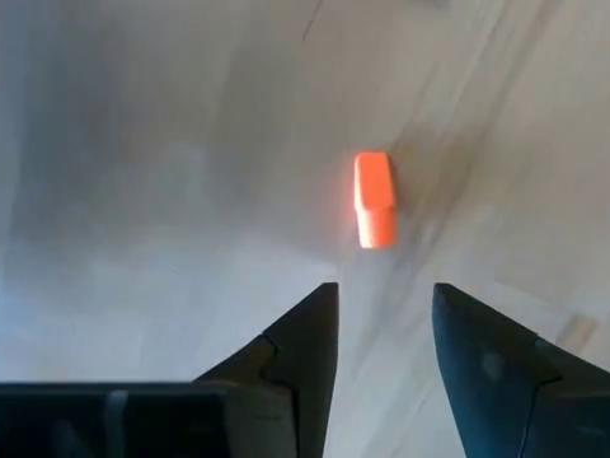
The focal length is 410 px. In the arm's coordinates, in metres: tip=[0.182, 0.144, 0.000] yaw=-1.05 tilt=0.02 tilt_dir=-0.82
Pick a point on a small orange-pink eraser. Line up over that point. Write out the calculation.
Small orange-pink eraser: pixel (375, 199)
Where the gripper would land: (388, 282)
Error right in the image ≈ -0.005 m
Error up in the image ≈ 0.028 m
Image right, in the arm's axes = (cos(yaw), sin(yaw)) = (cos(-1.05), sin(-1.05)) = (0.498, -0.867)
Image up, in the arm's axes = (-sin(yaw), cos(yaw)) = (0.867, 0.498)
Move = error right × image right + error up × image up = -0.005 × (0.498, -0.867) + 0.028 × (0.867, 0.498) = (0.022, 0.018) m
Goal = tip + move = (0.182, 0.144) + (0.022, 0.018) = (0.204, 0.162) m
Distance to move = √(0.022² + 0.018²) = 0.028 m
Lined up to begin with (within 0.02 m)? 0.028 ≥ 0.02, so no
